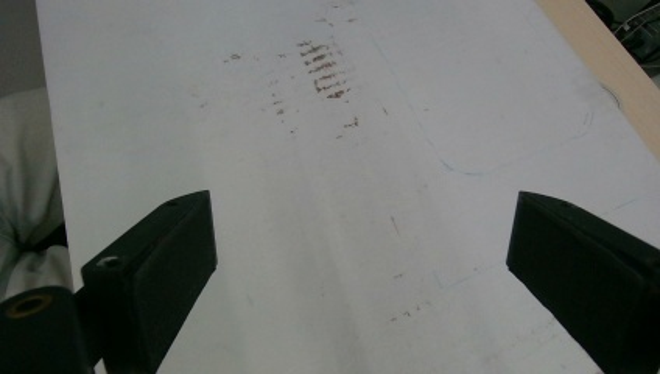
Input: Which of these is closer to the viewer: point (575, 106) or point (445, 232)?
Output: point (445, 232)
Input: Distance of point (49, 36) from the lens? In centimetres, please. No need to be exact.
Output: 31 cm
Input: At what distance from the camera does point (120, 17) appear? In centimetres, please. No need to be exact.
Output: 33 cm
Input: Who is nearer to the camera, point (458, 204) or point (441, 331)?
Output: point (441, 331)
Input: Estimate how far point (503, 208) lies from point (458, 204) in the physical scene. In centimetres, please. No need to be exact.
Output: 4 cm
